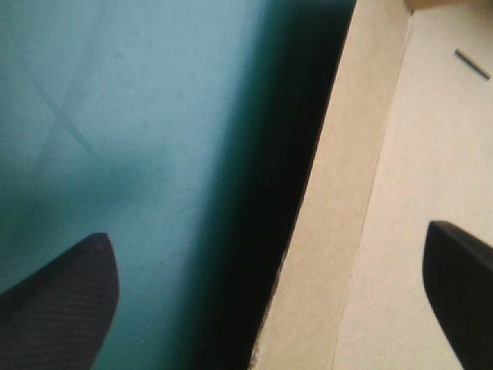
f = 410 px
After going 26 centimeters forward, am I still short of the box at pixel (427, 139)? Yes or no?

no

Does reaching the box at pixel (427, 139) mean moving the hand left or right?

right

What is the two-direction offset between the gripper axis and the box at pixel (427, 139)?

right 12.2 centimeters, then down 3.2 centimeters

